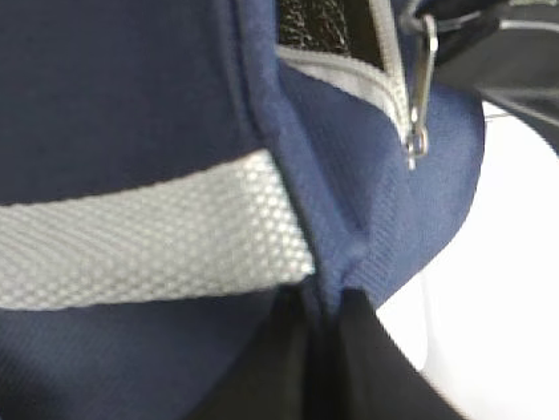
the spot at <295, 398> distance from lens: 3.2 inches
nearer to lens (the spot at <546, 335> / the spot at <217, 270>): the spot at <217, 270>
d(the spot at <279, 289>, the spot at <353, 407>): 1.3 inches
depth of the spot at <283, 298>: 4.5 inches
